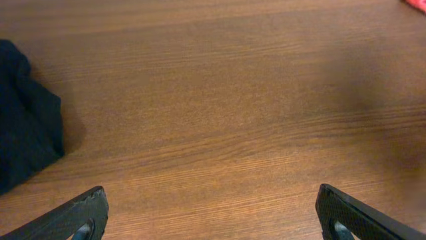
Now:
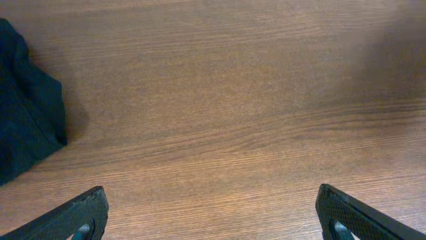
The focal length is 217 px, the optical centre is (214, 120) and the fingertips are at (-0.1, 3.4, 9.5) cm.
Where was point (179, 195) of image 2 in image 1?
[173, 203]
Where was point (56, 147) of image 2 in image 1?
[53, 158]
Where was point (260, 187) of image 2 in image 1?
[251, 193]
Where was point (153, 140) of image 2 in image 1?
[147, 150]
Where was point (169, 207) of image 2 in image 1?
[163, 215]
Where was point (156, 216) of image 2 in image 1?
[150, 224]
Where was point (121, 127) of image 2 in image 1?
[117, 139]
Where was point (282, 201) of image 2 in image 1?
[272, 206]
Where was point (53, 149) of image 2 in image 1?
[50, 160]
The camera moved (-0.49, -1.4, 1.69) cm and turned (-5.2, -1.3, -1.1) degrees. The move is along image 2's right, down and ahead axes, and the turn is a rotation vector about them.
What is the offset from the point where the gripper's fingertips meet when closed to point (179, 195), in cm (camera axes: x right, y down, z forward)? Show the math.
Same point in image 1: (173, 203)
Lens distortion: small
With the camera's turn undone = (173, 203) rotated by (5.2, 1.3, 1.1) degrees = (178, 180)
Disparity in y = 180 - 195 = -15 px
Pixels from centre = 180 - 120 = 60 px
Depth = (focal length * move down - pixels from centre * move ahead) / disparity = (217 * (-1.4) - 60 * 1.69) / (-15) = (-303.8 - 101.4) / (-15) = -405.2 / (-15) = 27.0 cm
Right of the camera = (x - centre x) * depth / focal length = (179 - 214) * 27.0 / 217 = -4.4 cm
Down from the camera = (y - centre y) * depth / focal length = (195 - 120) * 27.0 / 217 = 9.3 cm
From the fingertips = (right, down, depth) - fingertips = (-4.4, 9.3, 27.0) - (-0.1, 3.4, 9.5) = (-4.3, 5.9, 17.5) cm
If I closed now, would that point be between the fingertips? no
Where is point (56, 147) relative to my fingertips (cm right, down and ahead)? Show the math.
Same point in image 1: (53, 158)
Lens distortion: small
With the camera's turn undone = (53, 158) rotated by (5.2, 1.3, 1.1) degrees = (62, 135)
Disparity in y = 135 - 147 = -12 px
Pixels from centre = 135 - 120 = 15 px
Depth = (focal length * move down - pixels from centre * move ahead) / disparity = (217 * (-1.4) - 15 * 1.69) / (-12) = (-303.8 - 25.35) / (-12) = -329.15 / (-12) = 27.4 cm
Right of the camera ~ -20.2 cm
Down from the camera ~ 3.5 cm
From the fingertips = (right, down, depth) - fingertips = (-20.2, 3.5, 27.4) - (-0.1, 3.4, 9.5) = (-20.1, 0.1, 17.9) cm
If I closed now, would that point be between the fingertips? no
